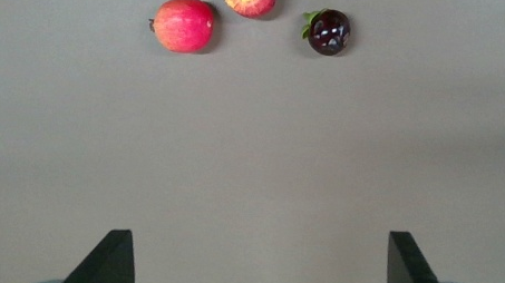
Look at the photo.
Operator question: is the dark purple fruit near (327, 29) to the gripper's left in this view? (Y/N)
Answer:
N
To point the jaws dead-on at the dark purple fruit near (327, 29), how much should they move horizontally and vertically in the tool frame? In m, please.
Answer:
0.061 right and 0.106 up
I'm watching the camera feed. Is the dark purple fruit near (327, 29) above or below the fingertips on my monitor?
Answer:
above
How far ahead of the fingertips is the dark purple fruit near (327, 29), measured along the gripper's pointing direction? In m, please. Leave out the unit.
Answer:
0.414
